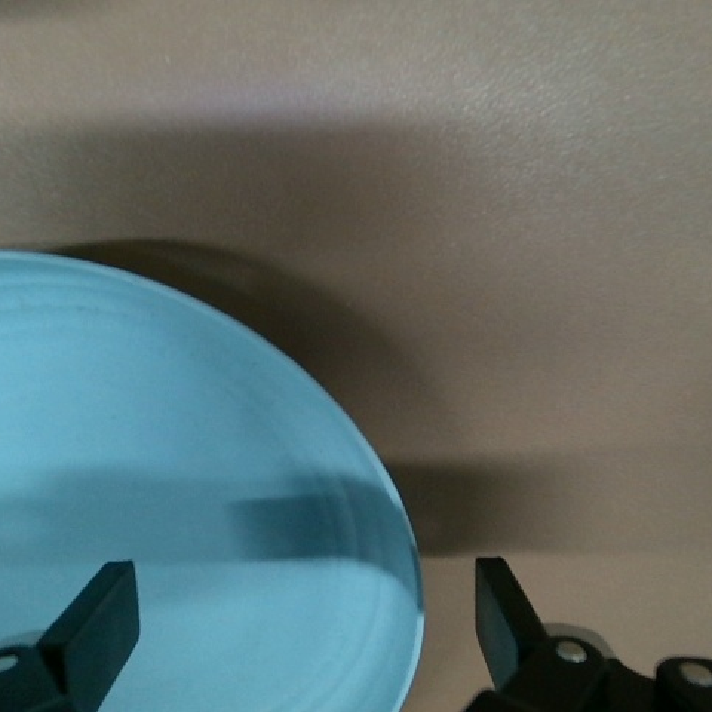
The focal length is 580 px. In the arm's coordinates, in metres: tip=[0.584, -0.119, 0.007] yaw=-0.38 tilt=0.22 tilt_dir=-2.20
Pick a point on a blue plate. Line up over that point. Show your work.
Blue plate: pixel (120, 475)
Going straight down, the gripper lands at: (312, 543)
Gap right in the image ≈ -0.056 m
Gap up in the image ≈ 0.023 m
Image right, in the arm's axes = (cos(yaw), sin(yaw)) = (cos(-0.38), sin(-0.38)) = (0.929, -0.371)
Image up, in the arm's axes = (-sin(yaw), cos(yaw)) = (0.371, 0.929)
Move = gap right × image right + gap up × image up = -0.056 × (0.929, -0.371) + 0.023 × (0.371, 0.929) = (-0.043, 0.042) m
Goal = tip + move = (0.584, -0.119) + (-0.043, 0.042) = (0.541, -0.077) m
Distance to move = √((-0.043)² + 0.042²) = 0.060 m
Already lined up (within 0.02 m)? 0.060 ≥ 0.02, so no
